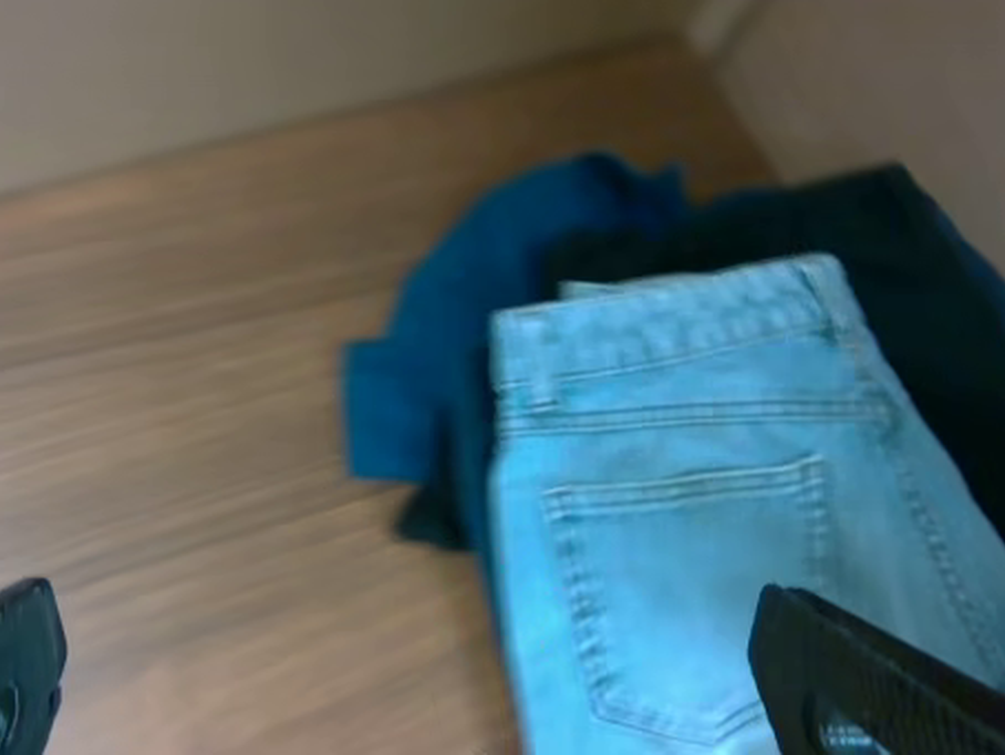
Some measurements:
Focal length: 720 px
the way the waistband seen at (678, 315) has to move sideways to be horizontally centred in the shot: left.
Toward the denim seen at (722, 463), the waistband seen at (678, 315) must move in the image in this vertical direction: down.
